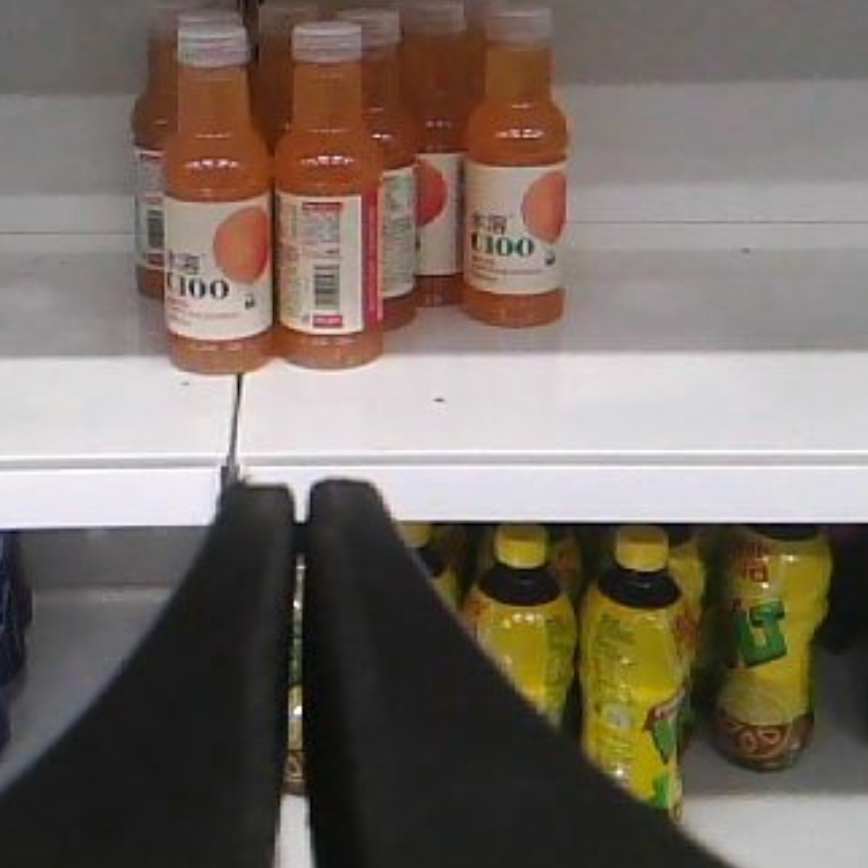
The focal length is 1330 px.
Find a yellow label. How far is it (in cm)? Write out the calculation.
Pixel: (629, 645)
Edges: (586, 702), (683, 702)
Size in the image = 683 - 586 = 97 px
Physical size: about 5.4 cm
Depth = focal length * physical size / size in the image = 1330 * 5.4 / 97 = 74.0 cm
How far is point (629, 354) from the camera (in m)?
0.789
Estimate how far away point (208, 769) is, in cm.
7.3
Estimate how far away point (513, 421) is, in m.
0.705
